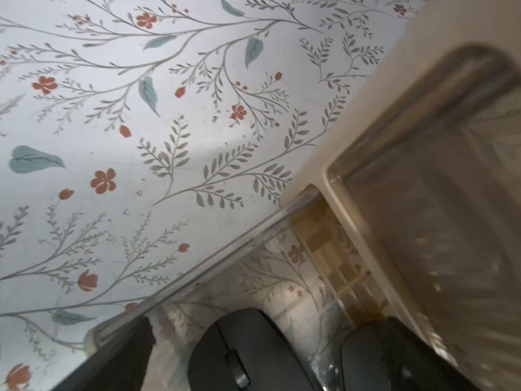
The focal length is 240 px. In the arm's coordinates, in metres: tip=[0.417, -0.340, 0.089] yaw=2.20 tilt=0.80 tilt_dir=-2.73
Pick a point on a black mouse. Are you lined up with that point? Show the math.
Black mouse: at (247, 369)
Going straight down, the gripper lands at: (244, 308)
Error right in the picture ≈ 0.001 m
Error up in the picture ≈ -0.029 m
Picture right, in the arm's axes = (cos(yaw), sin(yaw)) = (cos(2.20), sin(2.20)) = (-0.589, 0.808)
Picture up, in the arm's axes = (-sin(yaw), cos(yaw)) = (-0.808, -0.589)
Move = error right × picture right + error up × picture up = 0.001 × (-0.589, 0.808) + (-0.029) × (-0.808, -0.589) = (0.023, 0.018) m
Goal = tip + move = (0.417, -0.340) + (0.023, 0.018) = (0.440, -0.322) m
Distance to move = √(0.023² + 0.018²) = 0.029 m
Lined up (within 0.02 m)? 0.029 ≥ 0.02, so no
